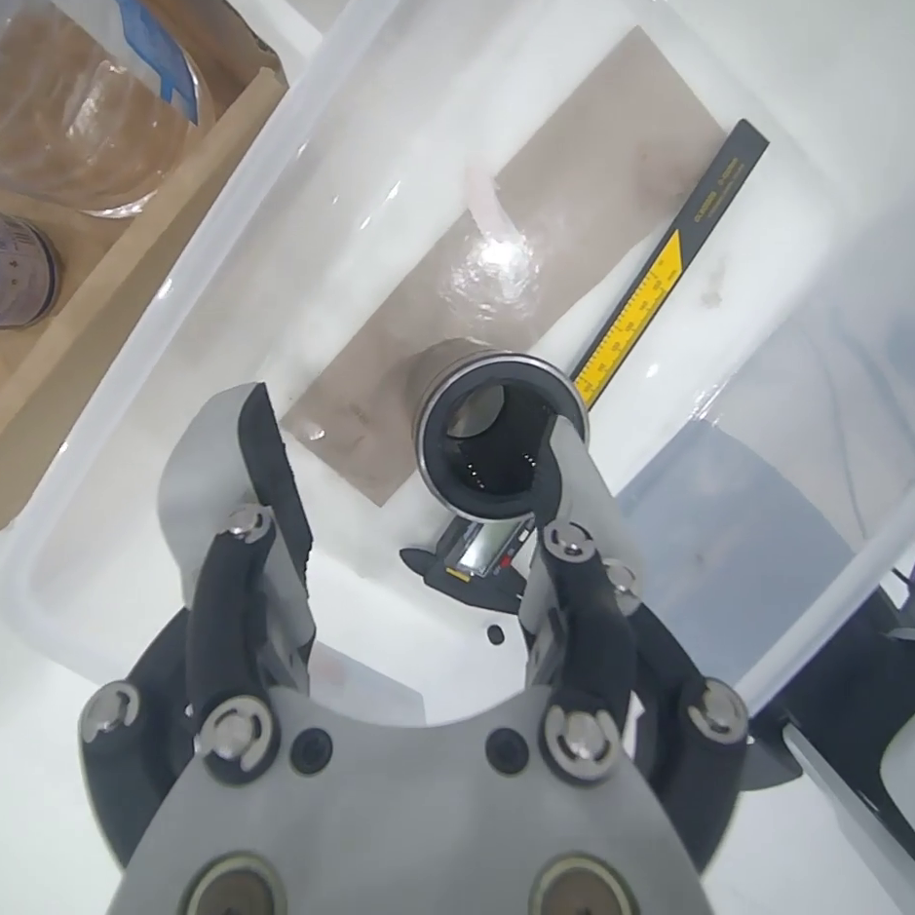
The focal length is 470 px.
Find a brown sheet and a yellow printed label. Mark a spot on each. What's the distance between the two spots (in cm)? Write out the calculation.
Brown sheet: pixel (624, 152), depth ≈ 18.4 cm
Yellow printed label: pixel (632, 320), depth ≈ 19.1 cm
Offset across the image ≈ 6.7 cm
Depth offset = 19.1 - 18.4 = 0.7 cm
Straight-line distance = √(offset across the image² + depth offset²) = √(6.7² + 0.7²) = 6.7 cm
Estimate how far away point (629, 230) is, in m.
0.191
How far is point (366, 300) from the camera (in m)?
0.191
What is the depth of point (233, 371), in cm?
19.4
